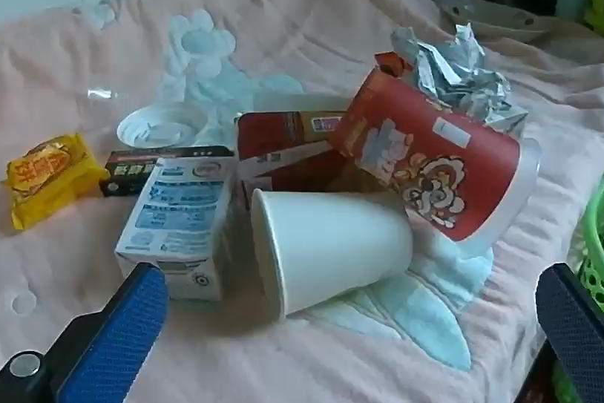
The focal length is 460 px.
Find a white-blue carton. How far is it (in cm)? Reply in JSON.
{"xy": [181, 220], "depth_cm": 27.6}
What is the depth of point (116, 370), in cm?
7.8
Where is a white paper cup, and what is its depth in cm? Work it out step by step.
Position in the image: (331, 250)
Opposite edges: (319, 193), (347, 294)
Size in pixels = sqrt((347 - 319)^2 + (294 - 193)^2) = 105 px
Real size: about 6.0 cm
Depth = focal length * real size / size in pixels = 460 * 6.0 / 105 = 26.3 cm
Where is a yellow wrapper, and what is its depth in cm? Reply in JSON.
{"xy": [48, 174], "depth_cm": 32.6}
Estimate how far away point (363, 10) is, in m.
0.64
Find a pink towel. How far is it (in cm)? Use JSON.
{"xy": [231, 372], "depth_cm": 21.8}
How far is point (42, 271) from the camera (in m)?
0.27
